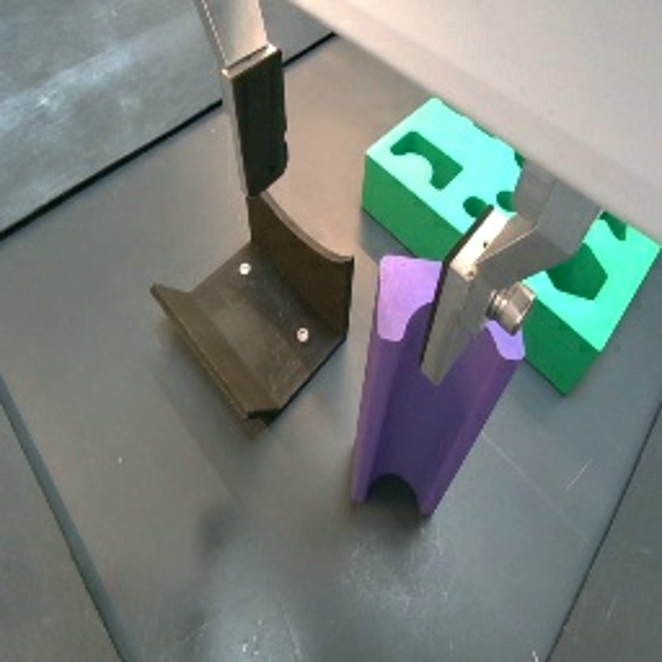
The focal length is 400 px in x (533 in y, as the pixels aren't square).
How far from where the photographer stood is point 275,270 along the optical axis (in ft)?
1.19

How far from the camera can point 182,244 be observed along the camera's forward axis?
1.262 ft

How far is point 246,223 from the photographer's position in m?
0.40

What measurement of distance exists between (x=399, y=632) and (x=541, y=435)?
15.5 cm

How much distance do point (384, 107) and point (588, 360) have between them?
0.32 meters

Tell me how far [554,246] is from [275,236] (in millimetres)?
269

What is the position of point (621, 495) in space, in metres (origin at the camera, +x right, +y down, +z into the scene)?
(0.214, 0.089, 0.287)

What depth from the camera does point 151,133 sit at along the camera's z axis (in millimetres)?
445

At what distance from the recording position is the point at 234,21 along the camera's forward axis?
13.3 cm

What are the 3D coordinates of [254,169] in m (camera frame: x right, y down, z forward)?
(-0.027, -0.047, 0.156)

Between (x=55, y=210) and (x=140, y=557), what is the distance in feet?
0.94

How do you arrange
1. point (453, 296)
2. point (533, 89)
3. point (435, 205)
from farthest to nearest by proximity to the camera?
point (435, 205)
point (453, 296)
point (533, 89)

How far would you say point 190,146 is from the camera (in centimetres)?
45.2

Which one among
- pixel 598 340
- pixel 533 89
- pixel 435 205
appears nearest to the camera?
pixel 533 89

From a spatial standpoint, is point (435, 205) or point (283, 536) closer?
point (283, 536)

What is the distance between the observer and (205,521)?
272mm

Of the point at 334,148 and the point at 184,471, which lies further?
the point at 334,148

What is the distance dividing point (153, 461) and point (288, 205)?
0.736 ft

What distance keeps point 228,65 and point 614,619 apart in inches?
11.56

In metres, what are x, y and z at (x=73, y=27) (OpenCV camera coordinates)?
(-0.257, -0.234, 0.410)

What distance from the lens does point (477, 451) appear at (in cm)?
29.9

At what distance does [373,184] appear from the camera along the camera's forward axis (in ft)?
1.26

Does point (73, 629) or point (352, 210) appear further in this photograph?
point (352, 210)
